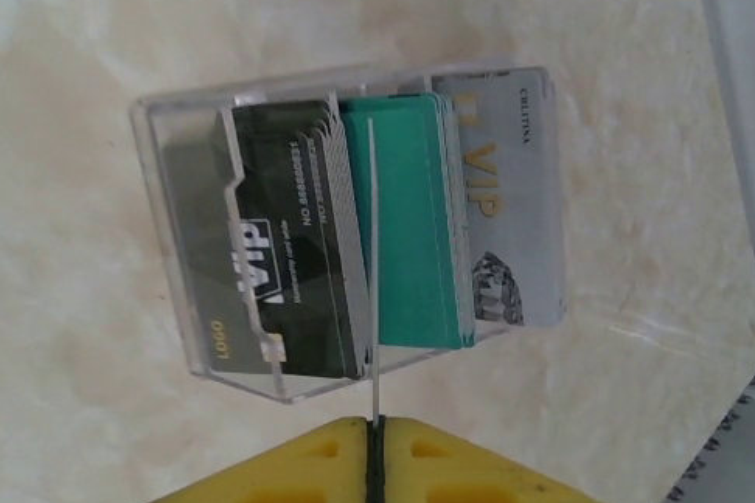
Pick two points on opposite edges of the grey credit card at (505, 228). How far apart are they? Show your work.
True size: about 9.2 cm
Edge pixels: (492, 72), (514, 323)
Size in pixels = sqrt((514 - 492)^2 + (323 - 72)^2) = 252 px
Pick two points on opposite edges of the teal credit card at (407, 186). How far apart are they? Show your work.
True size: about 8.8 cm
Edge pixels: (394, 96), (432, 346)
Size in pixels = sqrt((432 - 394)^2 + (346 - 96)^2) = 253 px
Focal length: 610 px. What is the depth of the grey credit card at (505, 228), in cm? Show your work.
Distance = focal length * true size / size in pixels = 610 * 9.2 / 252 = 22.3 cm
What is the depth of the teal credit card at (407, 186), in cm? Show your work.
Distance = focal length * true size / size in pixels = 610 * 8.8 / 253 = 21.2 cm
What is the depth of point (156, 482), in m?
0.23
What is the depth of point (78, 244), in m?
0.20
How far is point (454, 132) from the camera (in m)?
0.20
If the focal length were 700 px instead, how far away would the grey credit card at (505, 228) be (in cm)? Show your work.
Distance = focal length * true size / size in pixels = 700 * 9.2 / 252 = 25.6 cm
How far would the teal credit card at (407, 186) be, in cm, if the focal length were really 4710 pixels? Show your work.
Distance = focal length * true size / size in pixels = 4710 * 8.8 / 253 = 163.8 cm
